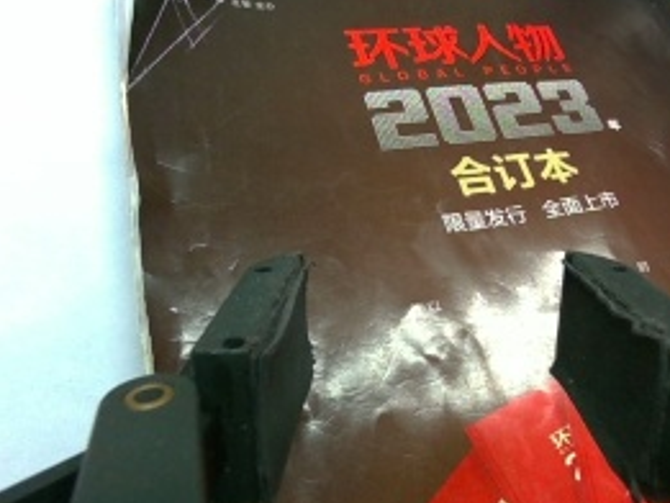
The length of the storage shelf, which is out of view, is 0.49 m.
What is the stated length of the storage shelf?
The storage shelf is stated to be 0.49 m long.

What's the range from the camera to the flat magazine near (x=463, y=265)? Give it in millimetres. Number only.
145

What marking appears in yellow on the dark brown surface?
The Chinese characters 合订本 are printed in yellow.

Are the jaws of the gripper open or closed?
Open, with nothing between them

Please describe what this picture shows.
The picture shows two black gripper jaws above a glossy dark brown magazine bearing the title Global People and the year 2023, lying on a white surface.

